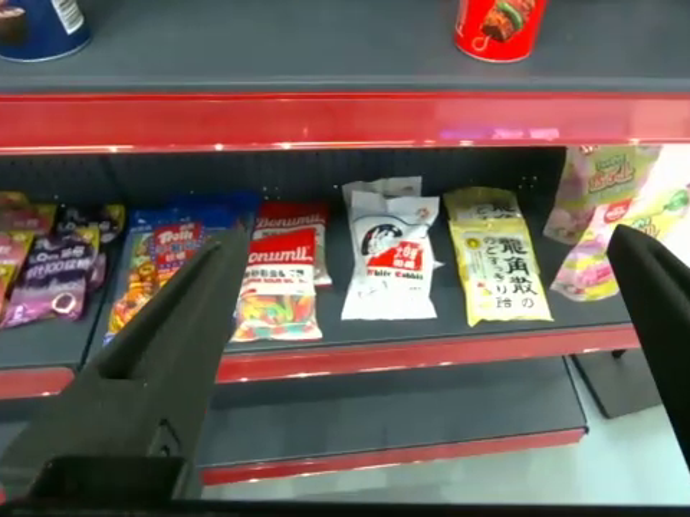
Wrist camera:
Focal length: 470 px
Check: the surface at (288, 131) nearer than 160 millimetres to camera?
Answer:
no
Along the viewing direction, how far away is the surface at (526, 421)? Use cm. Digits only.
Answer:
98
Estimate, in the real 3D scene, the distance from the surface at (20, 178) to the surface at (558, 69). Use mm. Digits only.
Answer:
814
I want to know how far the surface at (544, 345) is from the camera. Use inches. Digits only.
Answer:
29
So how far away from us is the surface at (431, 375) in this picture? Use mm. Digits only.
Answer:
1032
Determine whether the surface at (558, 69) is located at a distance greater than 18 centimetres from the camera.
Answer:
yes
